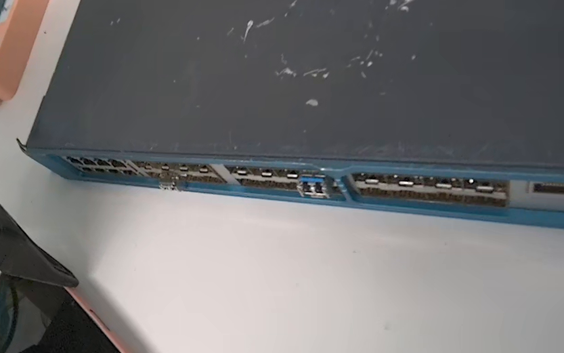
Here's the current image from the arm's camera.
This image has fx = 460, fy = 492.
Does point (122, 247) fall at a range of less than 5 in from the camera? Return a boolean.
False
Along the viewing direction, how far away is the network switch @ (442, 11), in inches? A rough figure will do.
About 9 in from the camera.
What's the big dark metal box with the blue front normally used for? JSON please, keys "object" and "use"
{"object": "network switch", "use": "connecting devices on a wired network and passing data between them"}
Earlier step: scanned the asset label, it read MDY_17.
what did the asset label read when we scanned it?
The asset label read MDY_17.
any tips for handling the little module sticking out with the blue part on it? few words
Grip gently, pull straight out, don't twist
Report the point-to-point distance between point (188, 204) and the network switch @ (442, 11). I need it in inches. A rough figure will do.
6 in or so.
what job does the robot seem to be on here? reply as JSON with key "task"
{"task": "working on the front ports of a piece of rack hardware, possibly inserting or removing modules"}
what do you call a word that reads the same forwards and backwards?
A palindrome
